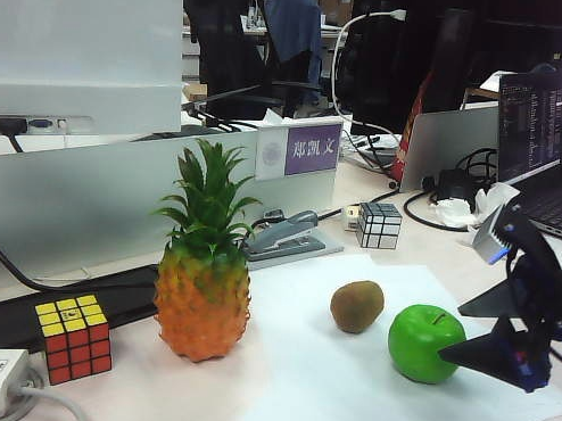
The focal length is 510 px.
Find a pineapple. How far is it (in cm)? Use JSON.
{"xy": [201, 299], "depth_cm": 50.4}
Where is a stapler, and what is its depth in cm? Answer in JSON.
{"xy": [289, 237], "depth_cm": 77.8}
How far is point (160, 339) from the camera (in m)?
0.57
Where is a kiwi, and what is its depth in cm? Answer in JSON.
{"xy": [357, 302], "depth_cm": 59.7}
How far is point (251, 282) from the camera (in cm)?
70.5
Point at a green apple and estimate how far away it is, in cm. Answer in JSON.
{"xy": [423, 328], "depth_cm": 52.4}
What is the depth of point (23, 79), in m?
0.70
